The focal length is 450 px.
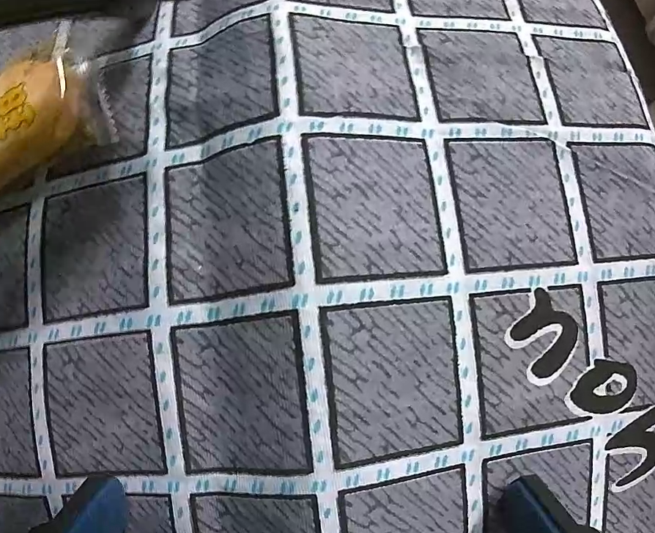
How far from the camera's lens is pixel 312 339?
184mm

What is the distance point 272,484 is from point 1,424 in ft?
0.487

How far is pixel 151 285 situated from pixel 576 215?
21.1 cm

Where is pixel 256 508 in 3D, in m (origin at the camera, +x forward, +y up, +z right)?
(0.173, -0.105, -0.031)

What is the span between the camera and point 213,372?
18.7 cm

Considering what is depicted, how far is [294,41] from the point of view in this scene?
206 mm

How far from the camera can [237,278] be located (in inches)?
7.58

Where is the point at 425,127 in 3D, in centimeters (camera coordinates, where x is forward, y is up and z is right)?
(20.9, 6.9, 4.8)

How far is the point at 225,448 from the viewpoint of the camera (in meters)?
0.180

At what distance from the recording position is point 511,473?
7.07 inches

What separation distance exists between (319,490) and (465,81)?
212mm

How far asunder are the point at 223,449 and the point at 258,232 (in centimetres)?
9.7

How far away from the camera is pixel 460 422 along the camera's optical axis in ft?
0.607

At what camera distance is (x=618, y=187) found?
8.00 inches

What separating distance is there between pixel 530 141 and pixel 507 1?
0.102 meters

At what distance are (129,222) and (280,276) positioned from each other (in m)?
0.080

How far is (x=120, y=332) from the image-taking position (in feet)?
0.621

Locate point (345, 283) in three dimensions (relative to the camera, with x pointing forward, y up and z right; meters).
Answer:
(0.189, -0.007, 0.008)
